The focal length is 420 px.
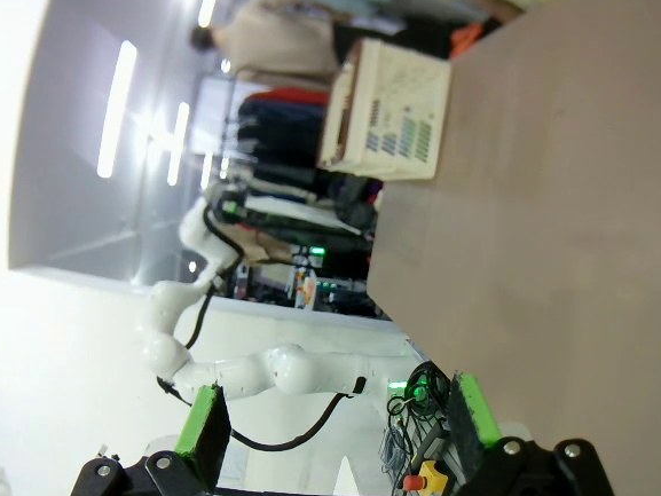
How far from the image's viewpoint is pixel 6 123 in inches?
60.90

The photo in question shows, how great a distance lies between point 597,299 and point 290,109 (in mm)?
1836

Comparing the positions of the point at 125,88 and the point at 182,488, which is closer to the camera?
the point at 182,488

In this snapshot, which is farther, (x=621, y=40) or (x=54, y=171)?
(x=54, y=171)

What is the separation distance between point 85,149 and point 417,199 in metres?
2.649

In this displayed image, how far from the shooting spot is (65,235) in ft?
8.094

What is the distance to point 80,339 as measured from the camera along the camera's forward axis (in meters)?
1.708

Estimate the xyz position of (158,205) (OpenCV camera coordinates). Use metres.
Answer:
(-1.770, -0.444, 4.034)

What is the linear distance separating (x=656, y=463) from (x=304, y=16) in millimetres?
2695

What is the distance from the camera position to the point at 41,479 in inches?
65.78

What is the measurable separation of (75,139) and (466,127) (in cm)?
269.9

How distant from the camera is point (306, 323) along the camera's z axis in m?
1.864

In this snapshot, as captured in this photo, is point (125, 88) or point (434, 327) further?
point (125, 88)

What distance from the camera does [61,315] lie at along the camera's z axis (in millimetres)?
1691

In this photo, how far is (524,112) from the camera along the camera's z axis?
52.3 centimetres

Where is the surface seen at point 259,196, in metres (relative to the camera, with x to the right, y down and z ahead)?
(-0.355, -0.259, 2.052)

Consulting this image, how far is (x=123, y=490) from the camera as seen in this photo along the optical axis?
8.2 centimetres

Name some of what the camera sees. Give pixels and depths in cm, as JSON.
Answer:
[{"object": "basket", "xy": [392, 112], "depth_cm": 79.0}]
